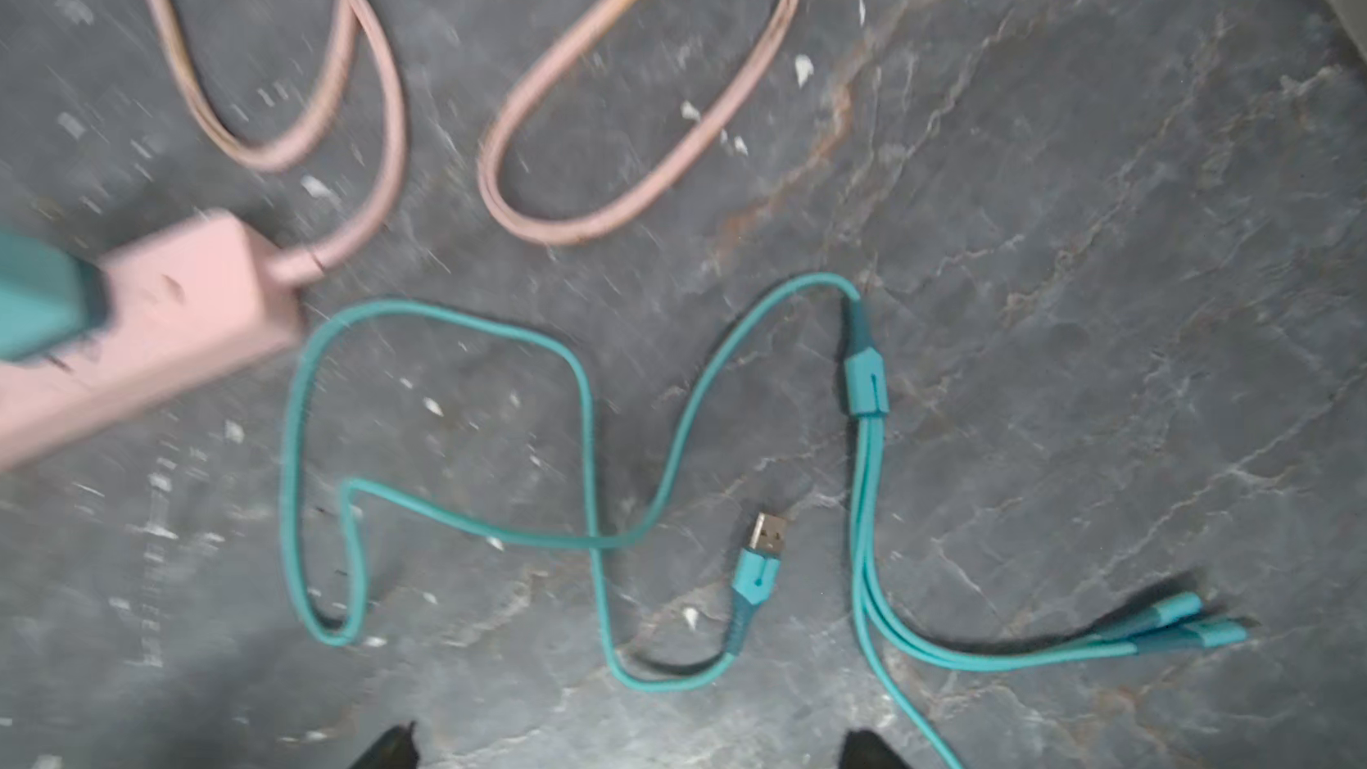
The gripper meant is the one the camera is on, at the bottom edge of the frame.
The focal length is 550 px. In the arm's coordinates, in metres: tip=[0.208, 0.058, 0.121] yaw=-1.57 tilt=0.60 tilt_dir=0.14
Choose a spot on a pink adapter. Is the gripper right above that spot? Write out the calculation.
Pink adapter: pixel (205, 309)
Going straight down, the gripper lands at: (671, 626)
Gap right in the image ≈ -0.166 m
Gap up in the image ≈ 0.106 m
Image right, in the arm's axes = (cos(yaw), sin(yaw)) = (cos(-1.57), sin(-1.57)) = (0.001, -1.000)
Image up, in the arm's axes = (-sin(yaw), cos(yaw)) = (1.000, 0.001)
Move = gap right × image right + gap up × image up = -0.166 × (0.001, -1.000) + 0.106 × (1.000, 0.001) = (0.106, 0.166) m
Goal = tip + move = (0.208, 0.058) + (0.106, 0.166) = (0.314, 0.224) m
Length of the move = √(0.106² + 0.166²) = 0.197 m
Lined up (within 0.02 m)? 0.197 ≥ 0.02, so no
